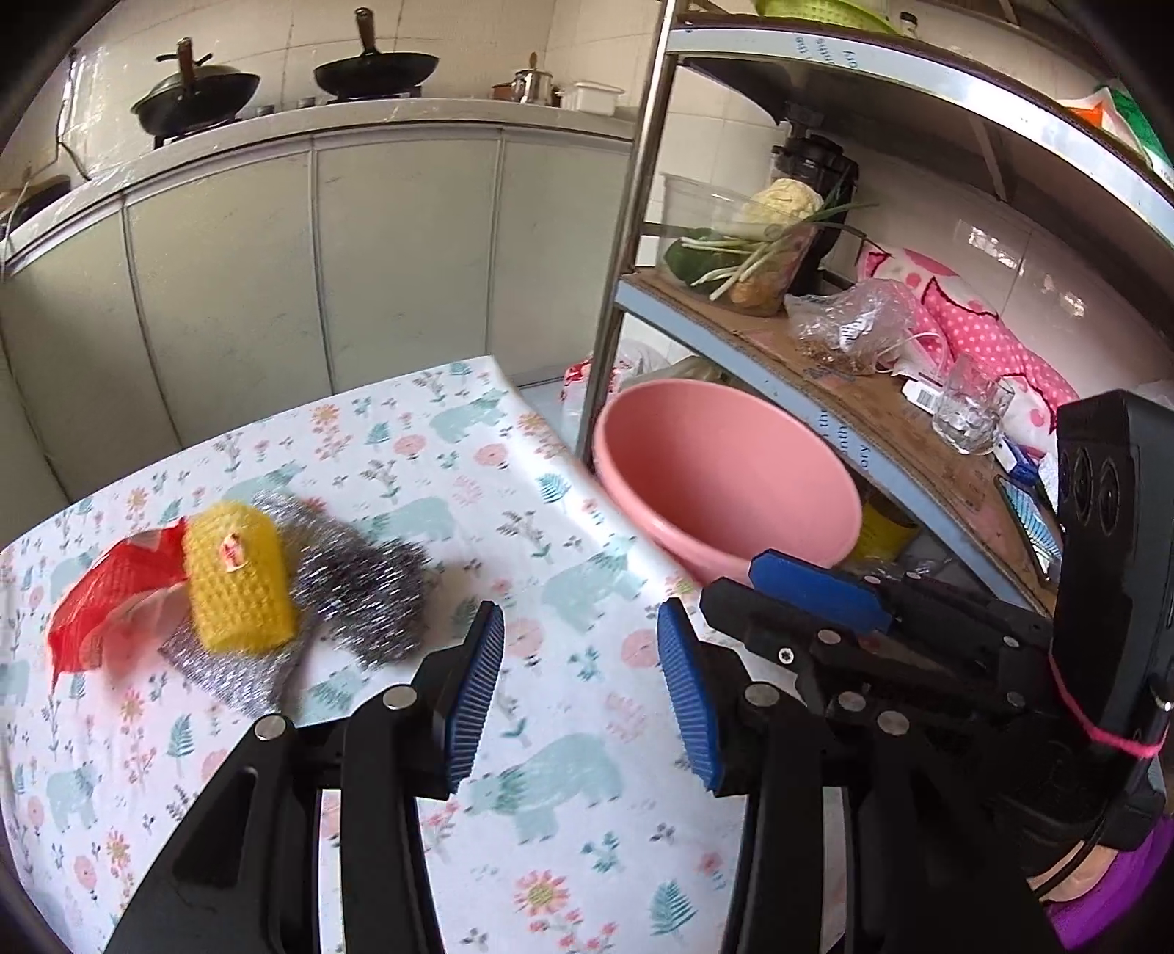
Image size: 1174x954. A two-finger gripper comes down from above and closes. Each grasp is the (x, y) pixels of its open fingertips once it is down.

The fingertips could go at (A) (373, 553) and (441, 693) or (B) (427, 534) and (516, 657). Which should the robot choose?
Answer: A

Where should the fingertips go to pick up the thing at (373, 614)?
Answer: [[333, 668], [433, 552]]

